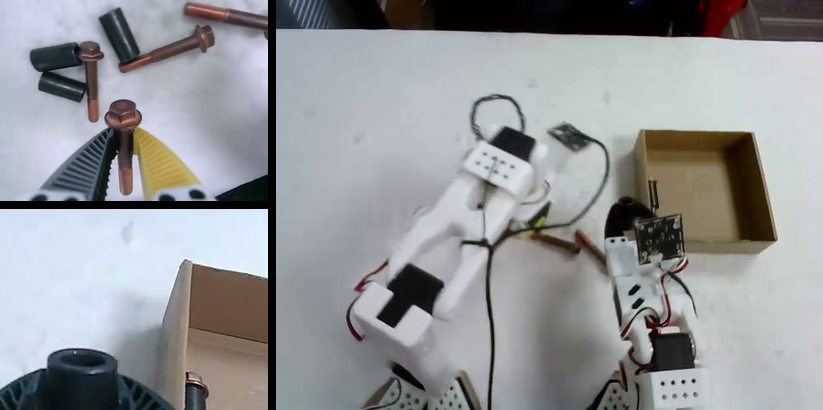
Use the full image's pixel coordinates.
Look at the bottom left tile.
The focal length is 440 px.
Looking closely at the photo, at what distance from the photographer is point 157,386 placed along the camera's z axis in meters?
0.24

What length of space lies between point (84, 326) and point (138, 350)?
34 mm

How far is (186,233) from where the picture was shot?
341 mm

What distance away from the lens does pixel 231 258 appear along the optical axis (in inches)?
13.04

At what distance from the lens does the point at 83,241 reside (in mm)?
310

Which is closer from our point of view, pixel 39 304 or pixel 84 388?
pixel 84 388

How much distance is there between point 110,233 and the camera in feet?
1.06

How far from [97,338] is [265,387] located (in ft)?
0.32

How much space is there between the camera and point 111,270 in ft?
0.97

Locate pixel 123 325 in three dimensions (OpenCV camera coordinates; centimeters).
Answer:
(-0.6, 0.9, 26.5)

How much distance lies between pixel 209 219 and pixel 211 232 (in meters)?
0.02

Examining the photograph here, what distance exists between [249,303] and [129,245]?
0.10 metres

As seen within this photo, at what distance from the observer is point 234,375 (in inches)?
9.95

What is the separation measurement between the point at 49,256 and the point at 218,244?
129 mm

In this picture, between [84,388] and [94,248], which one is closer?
[84,388]

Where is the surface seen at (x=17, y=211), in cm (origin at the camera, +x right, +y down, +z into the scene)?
(-8.5, -7.2, 32.0)

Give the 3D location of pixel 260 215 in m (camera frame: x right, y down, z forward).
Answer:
(0.103, -0.077, 0.377)

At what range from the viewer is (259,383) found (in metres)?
0.25

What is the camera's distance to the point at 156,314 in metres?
0.28

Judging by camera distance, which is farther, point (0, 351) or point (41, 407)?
point (0, 351)

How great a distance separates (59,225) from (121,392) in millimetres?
219
